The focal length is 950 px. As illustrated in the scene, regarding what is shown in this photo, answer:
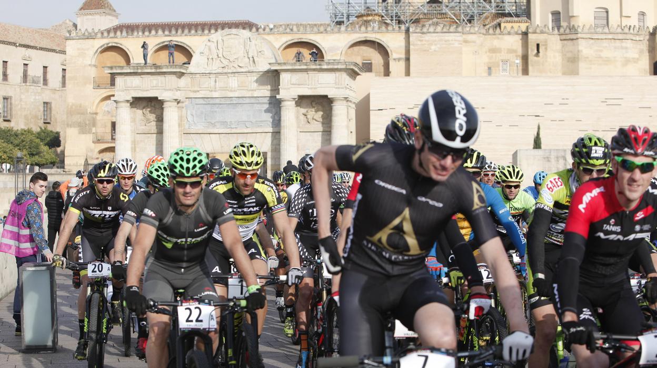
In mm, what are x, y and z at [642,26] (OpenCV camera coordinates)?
(25272, -12689, 76750)

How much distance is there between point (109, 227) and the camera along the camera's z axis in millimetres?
10867

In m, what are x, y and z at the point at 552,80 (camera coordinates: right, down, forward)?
(13.53, -6.25, 57.59)

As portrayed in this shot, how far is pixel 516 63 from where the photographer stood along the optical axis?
71.5 m

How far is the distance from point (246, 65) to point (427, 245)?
143 ft

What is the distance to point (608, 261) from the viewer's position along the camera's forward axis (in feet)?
19.6

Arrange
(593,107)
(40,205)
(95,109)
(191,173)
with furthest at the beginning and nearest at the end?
(95,109) > (593,107) > (40,205) > (191,173)

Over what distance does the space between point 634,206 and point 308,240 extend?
5.91 metres

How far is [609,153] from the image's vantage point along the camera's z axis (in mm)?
7461

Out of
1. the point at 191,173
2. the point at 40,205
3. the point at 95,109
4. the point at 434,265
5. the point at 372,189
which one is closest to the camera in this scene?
the point at 372,189

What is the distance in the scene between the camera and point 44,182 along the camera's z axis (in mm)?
13195

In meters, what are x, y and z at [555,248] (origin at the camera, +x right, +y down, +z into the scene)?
(1.97, 0.56, 8.29)

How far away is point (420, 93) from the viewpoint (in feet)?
183

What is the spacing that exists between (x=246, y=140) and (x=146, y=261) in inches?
1591

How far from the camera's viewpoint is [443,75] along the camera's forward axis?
68500mm

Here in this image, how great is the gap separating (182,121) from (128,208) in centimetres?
4000

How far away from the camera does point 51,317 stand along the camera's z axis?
11055mm

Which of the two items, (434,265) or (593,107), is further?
(593,107)

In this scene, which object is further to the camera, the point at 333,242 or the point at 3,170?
the point at 3,170

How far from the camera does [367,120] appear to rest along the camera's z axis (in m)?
61.9

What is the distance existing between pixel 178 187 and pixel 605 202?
3.02 metres

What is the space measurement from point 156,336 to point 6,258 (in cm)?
1107

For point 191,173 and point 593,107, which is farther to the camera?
point 593,107
